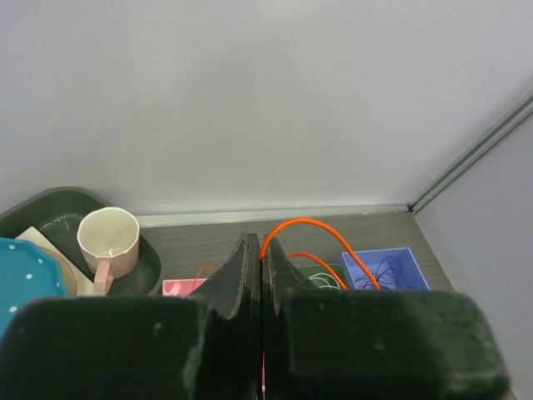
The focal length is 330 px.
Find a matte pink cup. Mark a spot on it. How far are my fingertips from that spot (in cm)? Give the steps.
Where the fingertips would meet: at (259, 241), depth ≈ 14.9 cm
Matte pink cup: at (108, 232), depth ≈ 51.9 cm
Ahead = object depth - fingertip depth = 51.9 - 14.9 = 37.0 cm
Right of the fingertips ≈ -25.0 cm
Down from the fingertips ≈ 3.1 cm
Straight-line distance = sqrt(ahead^2 + right^2 + down^2) = sqrt(37.0^2 + (-25.0)^2 + 3.1^2) = 44.8 cm
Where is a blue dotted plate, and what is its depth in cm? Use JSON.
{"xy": [30, 274], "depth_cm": 44.8}
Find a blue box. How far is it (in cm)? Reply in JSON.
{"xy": [396, 268], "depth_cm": 70.8}
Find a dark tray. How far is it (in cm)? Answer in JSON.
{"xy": [56, 212], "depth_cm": 55.0}
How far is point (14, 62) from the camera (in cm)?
36.5
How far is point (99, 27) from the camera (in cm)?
35.6
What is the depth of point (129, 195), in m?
0.60
